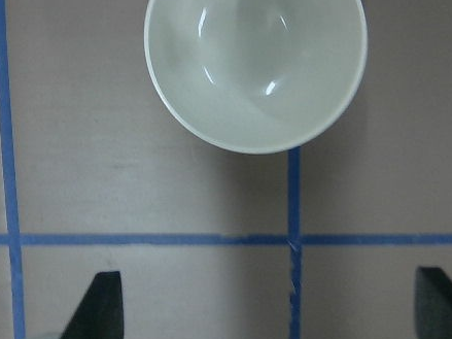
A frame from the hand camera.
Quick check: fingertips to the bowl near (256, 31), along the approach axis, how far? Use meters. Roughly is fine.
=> approximately 0.22 m
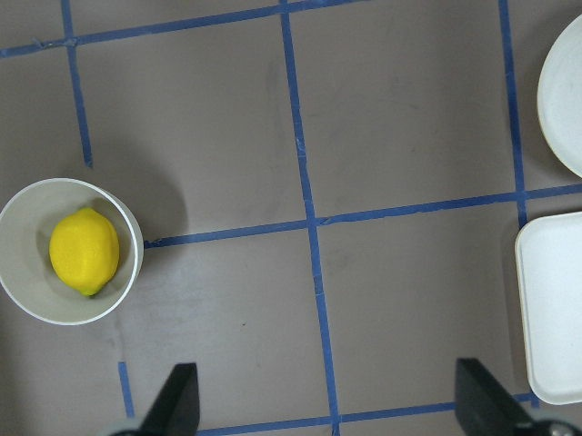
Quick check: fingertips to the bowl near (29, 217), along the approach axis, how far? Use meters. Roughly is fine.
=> approximately 0.30 m
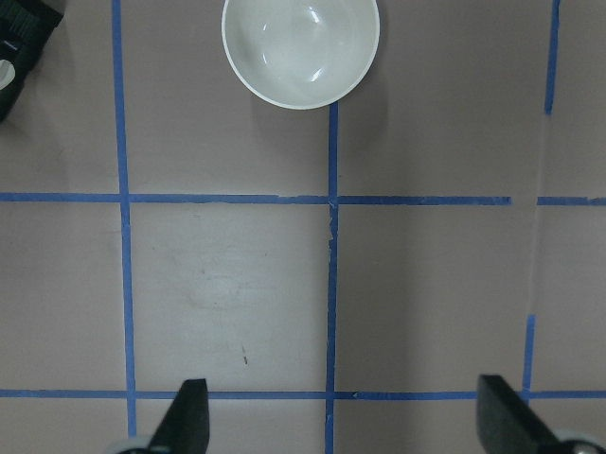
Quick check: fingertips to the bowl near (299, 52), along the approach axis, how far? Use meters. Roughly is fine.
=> approximately 0.35 m
